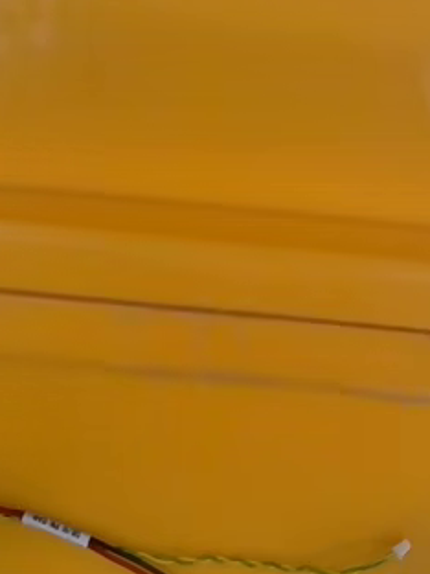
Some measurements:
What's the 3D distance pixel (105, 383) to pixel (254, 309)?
8 centimetres
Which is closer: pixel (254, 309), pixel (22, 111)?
pixel (254, 309)
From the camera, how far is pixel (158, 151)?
22 centimetres
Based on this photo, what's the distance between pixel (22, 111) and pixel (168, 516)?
14 centimetres
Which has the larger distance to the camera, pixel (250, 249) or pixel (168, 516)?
pixel (168, 516)
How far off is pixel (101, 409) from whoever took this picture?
23 centimetres
